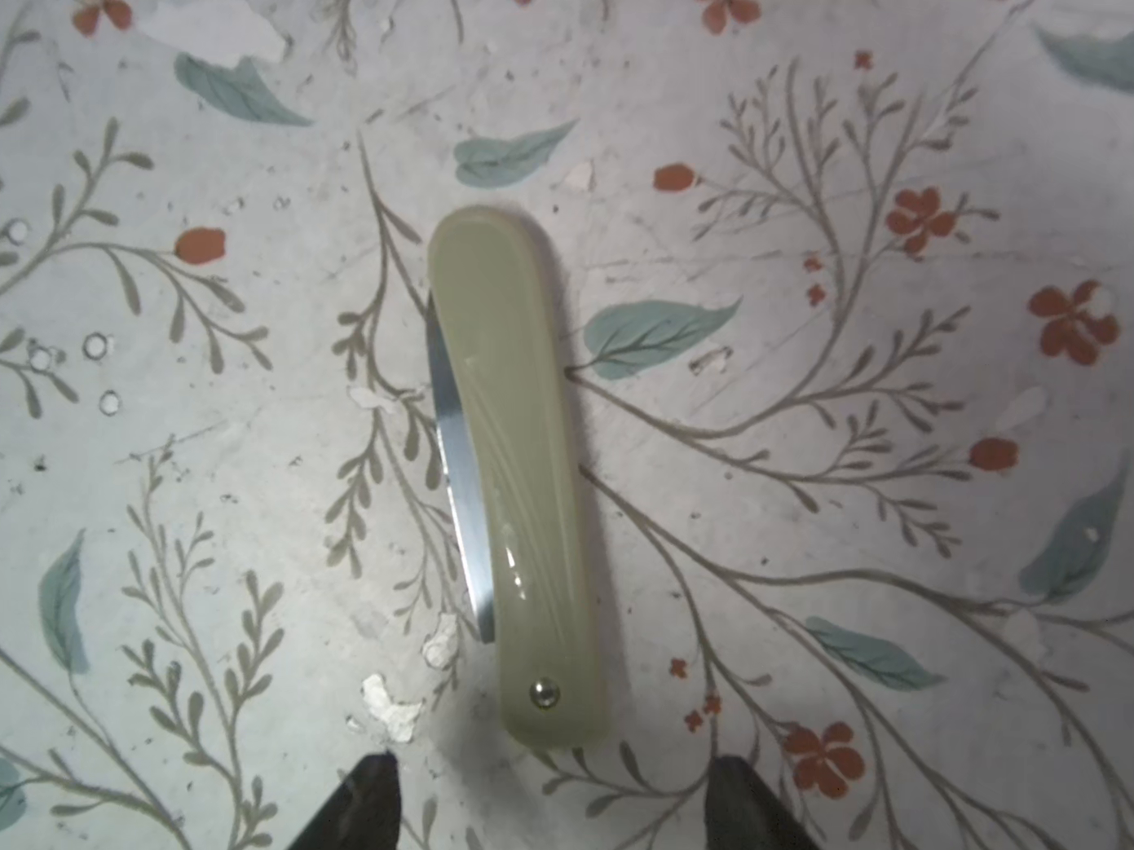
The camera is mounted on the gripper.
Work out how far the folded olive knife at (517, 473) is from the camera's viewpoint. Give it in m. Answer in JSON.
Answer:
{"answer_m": 0.110}
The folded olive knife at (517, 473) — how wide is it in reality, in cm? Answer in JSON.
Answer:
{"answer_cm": 2.7}
